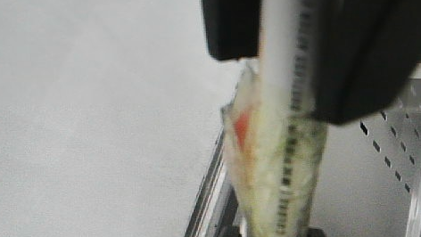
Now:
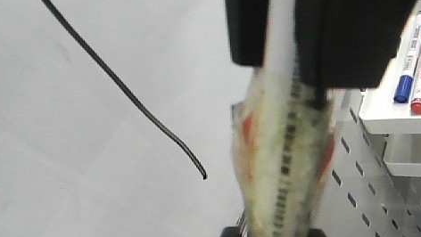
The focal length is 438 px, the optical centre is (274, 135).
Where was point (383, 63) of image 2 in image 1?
moved
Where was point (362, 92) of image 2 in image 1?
out of view
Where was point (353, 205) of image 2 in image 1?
hidden
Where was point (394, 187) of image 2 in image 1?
hidden
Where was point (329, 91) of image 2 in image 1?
moved
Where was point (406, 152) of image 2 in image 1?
hidden
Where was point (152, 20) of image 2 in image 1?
out of view
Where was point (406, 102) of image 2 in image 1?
out of view
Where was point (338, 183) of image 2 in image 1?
hidden
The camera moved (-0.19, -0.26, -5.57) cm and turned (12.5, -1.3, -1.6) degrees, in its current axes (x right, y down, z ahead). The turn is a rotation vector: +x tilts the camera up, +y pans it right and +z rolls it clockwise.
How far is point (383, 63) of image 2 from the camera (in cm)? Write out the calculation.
Match in image 1: it moved, so can't triangulate
Depth ≈ 8.4 cm
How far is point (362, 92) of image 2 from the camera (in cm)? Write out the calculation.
Match in image 1: out of view, so can't triangulate
Depth ≈ 50.4 cm
